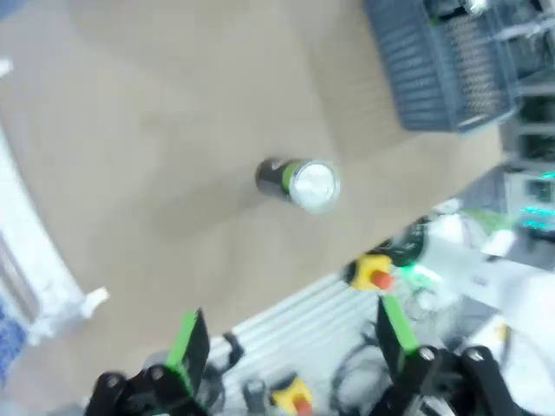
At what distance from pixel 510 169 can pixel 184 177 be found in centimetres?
290.7

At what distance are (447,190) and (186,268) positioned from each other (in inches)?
20.66

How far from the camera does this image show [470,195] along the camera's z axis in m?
2.16

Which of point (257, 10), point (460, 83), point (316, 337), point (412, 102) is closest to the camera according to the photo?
point (257, 10)

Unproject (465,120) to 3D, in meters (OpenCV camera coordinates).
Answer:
(0.388, -0.222, 0.570)

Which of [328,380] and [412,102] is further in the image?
[328,380]

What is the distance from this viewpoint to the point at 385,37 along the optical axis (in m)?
0.43

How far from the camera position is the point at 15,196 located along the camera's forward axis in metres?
0.31

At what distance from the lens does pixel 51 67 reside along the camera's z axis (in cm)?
29.7

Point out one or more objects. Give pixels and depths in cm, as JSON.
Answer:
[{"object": "black can", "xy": [299, 181], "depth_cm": 32.2}]

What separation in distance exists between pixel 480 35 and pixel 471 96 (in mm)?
145

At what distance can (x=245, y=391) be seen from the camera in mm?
645

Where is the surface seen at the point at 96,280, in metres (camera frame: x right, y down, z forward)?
(-0.261, 0.079, 0.378)

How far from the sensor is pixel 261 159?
1.427ft

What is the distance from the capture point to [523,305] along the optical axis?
0.47 m

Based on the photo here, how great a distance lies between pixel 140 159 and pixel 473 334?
1.09 m

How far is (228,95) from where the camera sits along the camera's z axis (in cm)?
39.8

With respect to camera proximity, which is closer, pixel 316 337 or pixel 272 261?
pixel 272 261
